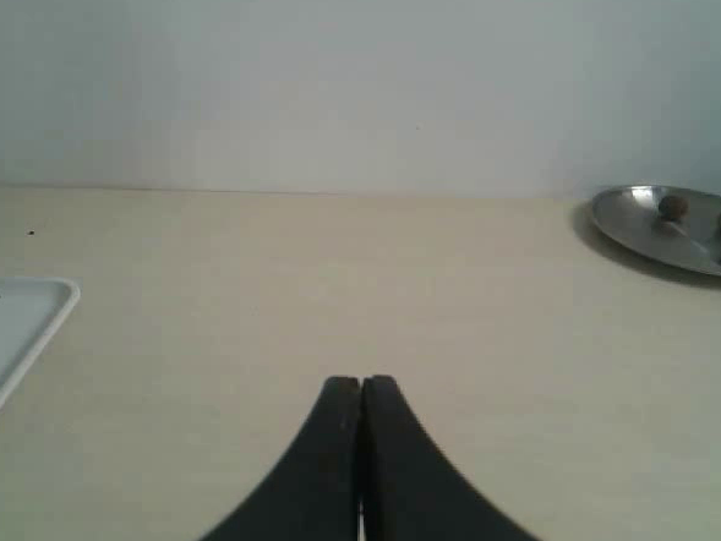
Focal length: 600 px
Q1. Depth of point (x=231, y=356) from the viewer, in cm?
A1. roughly 43.4 centimeters

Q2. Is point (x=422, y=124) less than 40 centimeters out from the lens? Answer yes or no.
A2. no

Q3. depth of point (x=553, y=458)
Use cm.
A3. roughly 36.9 centimeters

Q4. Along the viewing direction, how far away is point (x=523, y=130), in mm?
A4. roughly 657 millimeters

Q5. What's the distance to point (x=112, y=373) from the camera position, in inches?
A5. roughly 16.3 inches

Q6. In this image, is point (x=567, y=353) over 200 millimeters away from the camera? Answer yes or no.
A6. yes

